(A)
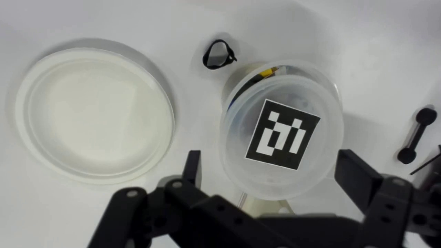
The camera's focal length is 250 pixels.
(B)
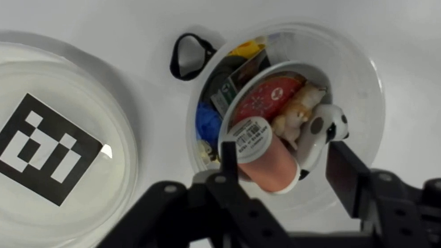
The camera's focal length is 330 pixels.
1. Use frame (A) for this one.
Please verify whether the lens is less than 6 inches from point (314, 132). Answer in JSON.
{"estimate": false}
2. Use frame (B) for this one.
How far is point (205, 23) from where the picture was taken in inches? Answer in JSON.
{"estimate_in": 8.9}
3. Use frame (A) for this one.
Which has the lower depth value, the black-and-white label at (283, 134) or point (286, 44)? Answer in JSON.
{"estimate": "black-and-white label at (283, 134)"}
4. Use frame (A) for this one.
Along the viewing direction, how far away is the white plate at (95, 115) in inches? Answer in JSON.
{"estimate_in": 10.3}
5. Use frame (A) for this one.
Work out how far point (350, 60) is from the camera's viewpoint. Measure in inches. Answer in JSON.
{"estimate_in": 11.8}
